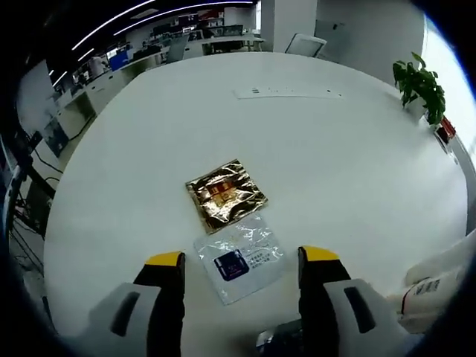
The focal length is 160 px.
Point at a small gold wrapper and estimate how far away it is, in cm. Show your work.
Pixel: (225, 195)
Endpoints: (197, 209), (252, 181)
Size in the image = √((252 − 197)² + (209 − 181)²) = 62 px
Real size ≈ 6.3 cm
Depth = focal length × real size ÷ size in the image = 160 × 6.3 ÷ 62 = 16.3 cm
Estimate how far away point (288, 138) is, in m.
0.20
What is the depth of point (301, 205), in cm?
14.6
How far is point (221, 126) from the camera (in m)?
0.22
